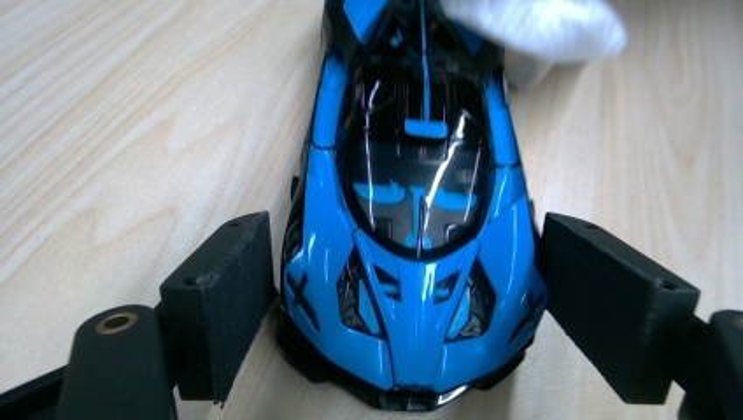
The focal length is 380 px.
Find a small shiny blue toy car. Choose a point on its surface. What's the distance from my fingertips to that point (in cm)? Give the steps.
Where the fingertips would meet: at (403, 235), depth ~ 11.4 cm
Small shiny blue toy car: at (414, 291), depth ~ 7.9 cm
Forward = object depth - fingertip depth = 7.9 - 11.4 = -3.5 cm
Right of the fingertips ~ -0.1 cm
Down from the fingertips ~ 0.9 cm
Straight-line distance = sqrt(forward**2 + right**2 + down**2) = sqrt((-3.5)**2 + (-0.1)**2 + 0.9**2) = 3.6 cm
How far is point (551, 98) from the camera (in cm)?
16.2
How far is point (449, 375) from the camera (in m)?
0.076
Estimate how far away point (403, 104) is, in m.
0.096
